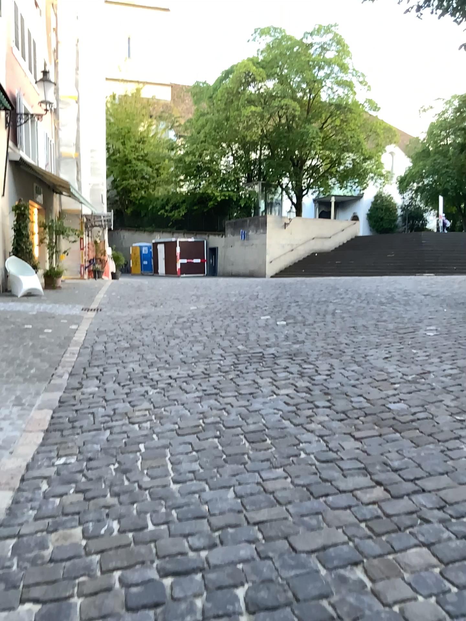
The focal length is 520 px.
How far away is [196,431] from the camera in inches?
139

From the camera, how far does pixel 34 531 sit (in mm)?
2338

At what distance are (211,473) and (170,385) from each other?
183 cm

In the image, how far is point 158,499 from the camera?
2633mm

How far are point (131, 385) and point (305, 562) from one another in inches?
114

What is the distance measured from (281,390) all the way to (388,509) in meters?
2.00

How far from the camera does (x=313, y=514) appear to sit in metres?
2.44

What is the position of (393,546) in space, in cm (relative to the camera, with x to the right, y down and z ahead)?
(68, 102, 219)

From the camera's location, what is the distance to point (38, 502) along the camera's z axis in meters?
2.61

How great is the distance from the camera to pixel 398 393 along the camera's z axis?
4.22 metres

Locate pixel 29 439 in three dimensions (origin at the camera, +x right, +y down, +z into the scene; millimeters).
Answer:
(-1360, 908, 3475)

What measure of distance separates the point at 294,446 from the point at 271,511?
2.60 feet

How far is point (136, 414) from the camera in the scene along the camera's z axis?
391 centimetres

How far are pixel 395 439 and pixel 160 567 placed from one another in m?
1.81

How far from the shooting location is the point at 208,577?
2.01m

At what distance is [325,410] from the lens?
3.90m

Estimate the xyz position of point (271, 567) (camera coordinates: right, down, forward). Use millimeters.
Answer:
(159, 1053, 2066)
